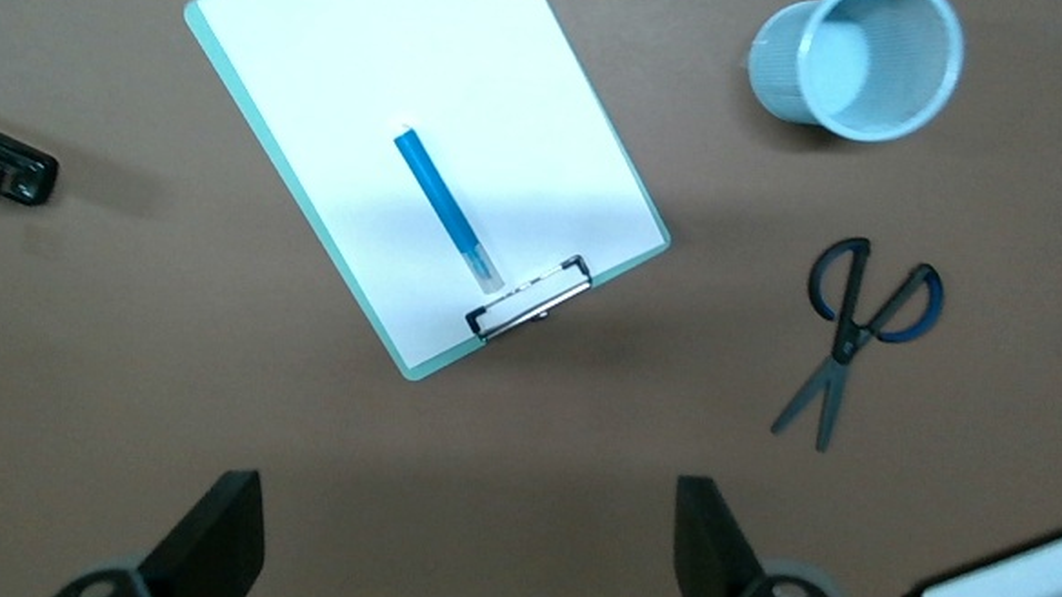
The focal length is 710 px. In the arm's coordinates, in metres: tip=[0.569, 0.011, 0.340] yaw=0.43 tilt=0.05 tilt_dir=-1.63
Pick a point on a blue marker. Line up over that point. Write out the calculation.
Blue marker: at (411, 148)
Where the gripper would land: (514, 242)
Error right in the picture ≈ -0.069 m
Error up in the picture ≈ 0.068 m
Picture right, in the arm's axes = (cos(yaw), sin(yaw)) = (cos(0.43), sin(0.43)) = (0.909, 0.417)
Picture up, in the arm's axes = (-sin(yaw), cos(yaw)) = (-0.417, 0.909)
Move = error right × picture right + error up × picture up = -0.069 × (0.909, 0.417) + 0.068 × (-0.417, 0.909) = (-0.091, 0.033) m
Goal = tip + move = (0.569, 0.011) + (-0.091, 0.033) = (0.478, 0.044) m
Distance to move = √((-0.091)² + 0.033²) = 0.097 m
Lined up before the move (within 0.02 m)? 0.097 ≥ 0.02, so no
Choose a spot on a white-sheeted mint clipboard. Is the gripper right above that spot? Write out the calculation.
White-sheeted mint clipboard: at (402, 15)
Where the gripper would land: (514, 242)
Error right in the picture ≈ -0.074 m
Error up in the picture ≈ 0.158 m
Picture right, in the arm's axes = (cos(yaw), sin(yaw)) = (cos(0.43), sin(0.43)) = (0.909, 0.417)
Picture up, in the arm's axes = (-sin(yaw), cos(yaw)) = (-0.417, 0.909)
Move = error right × picture right + error up × picture up = -0.074 × (0.909, 0.417) + 0.158 × (-0.417, 0.909) = (-0.133, 0.113) m
Goal = tip + move = (0.569, 0.011) + (-0.133, 0.113) = (0.436, 0.124) m
Distance to move = √((-0.133)² + 0.113²) = 0.175 m
Lined up (within 0.02 m)? 0.175 ≥ 0.02, so no
